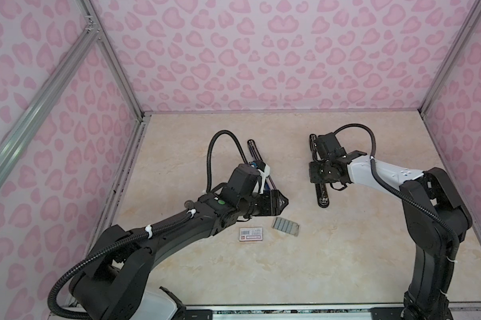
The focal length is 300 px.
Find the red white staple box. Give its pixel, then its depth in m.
(246, 234), 0.888 m
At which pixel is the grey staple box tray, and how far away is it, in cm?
(286, 225), 91.8 cm
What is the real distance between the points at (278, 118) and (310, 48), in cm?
30.4
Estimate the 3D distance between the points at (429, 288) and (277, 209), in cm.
36.3
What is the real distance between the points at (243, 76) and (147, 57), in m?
0.344
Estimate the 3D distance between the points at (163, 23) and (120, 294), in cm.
81.7
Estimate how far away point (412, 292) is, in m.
0.652
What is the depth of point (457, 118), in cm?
107.9
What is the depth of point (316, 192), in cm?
98.9
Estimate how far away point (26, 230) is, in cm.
70.7
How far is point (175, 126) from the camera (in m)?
1.186
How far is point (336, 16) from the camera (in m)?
0.966
